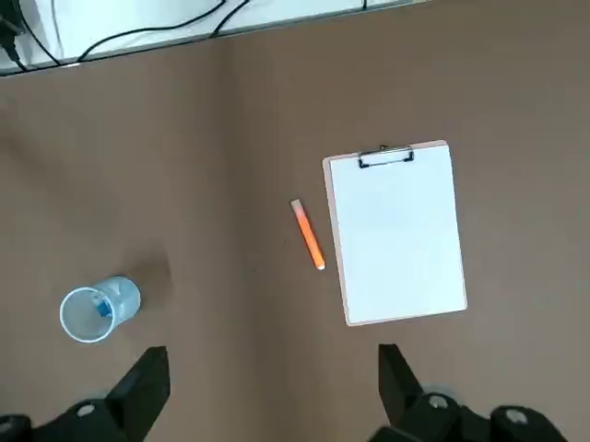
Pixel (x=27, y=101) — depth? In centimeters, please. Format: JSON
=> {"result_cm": 63.9}
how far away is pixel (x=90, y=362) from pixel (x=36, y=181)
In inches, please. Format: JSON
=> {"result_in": 13.8}
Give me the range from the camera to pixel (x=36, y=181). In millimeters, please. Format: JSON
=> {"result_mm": 647}
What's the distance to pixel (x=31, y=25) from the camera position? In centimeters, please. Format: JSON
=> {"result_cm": 63.5}
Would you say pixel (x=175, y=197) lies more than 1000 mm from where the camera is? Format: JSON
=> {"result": false}
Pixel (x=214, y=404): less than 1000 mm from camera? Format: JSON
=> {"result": true}
